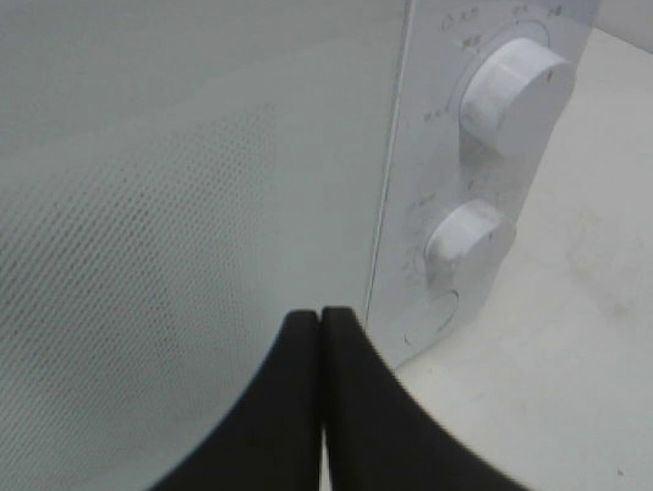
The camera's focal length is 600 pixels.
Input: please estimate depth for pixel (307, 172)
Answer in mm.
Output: Roughly 161 mm.
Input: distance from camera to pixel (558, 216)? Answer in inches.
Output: Roughly 16.6 in.
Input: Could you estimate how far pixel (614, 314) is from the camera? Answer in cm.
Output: Roughly 36.9 cm.
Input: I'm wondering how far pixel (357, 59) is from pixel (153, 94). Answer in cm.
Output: Roughly 5.4 cm.
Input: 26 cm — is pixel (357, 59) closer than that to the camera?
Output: Yes.
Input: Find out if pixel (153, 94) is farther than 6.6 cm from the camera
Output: Yes.
